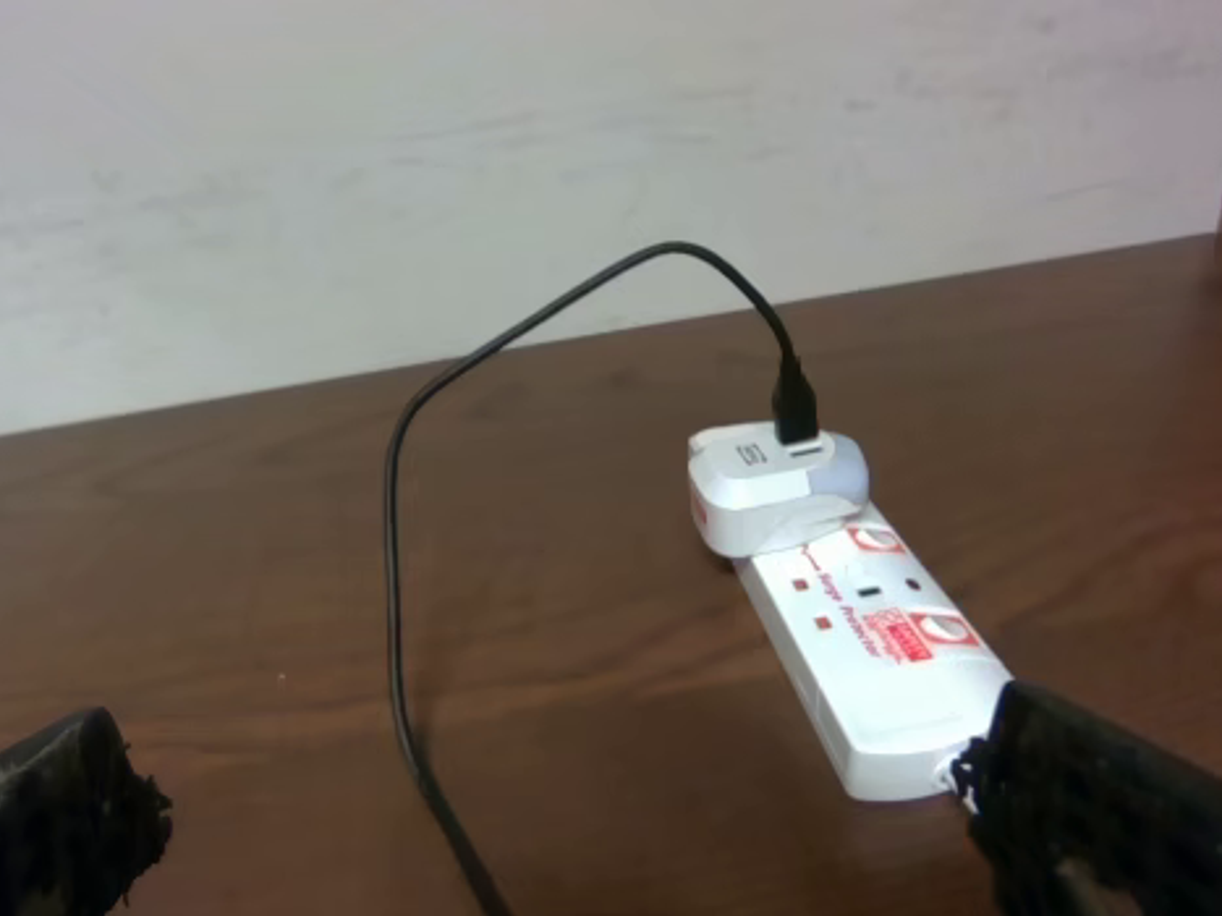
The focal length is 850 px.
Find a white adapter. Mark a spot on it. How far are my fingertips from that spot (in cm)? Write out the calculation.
Where the fingertips would meet: at (534, 779), depth ≈ 9.5 cm
White adapter: at (773, 493), depth ≈ 33.0 cm
Ahead = object depth - fingertip depth = 33.0 - 9.5 = 23.5 cm
Right of the fingertips ≈ 9.2 cm
Down from the fingertips ≈ -2.5 cm
Straight-line distance = √(ahead² + right² + down²) = √(23.5² + 9.2² + (-2.5)²) = 25.4 cm
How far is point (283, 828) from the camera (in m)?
0.29
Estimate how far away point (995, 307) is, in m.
0.55
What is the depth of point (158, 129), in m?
0.53
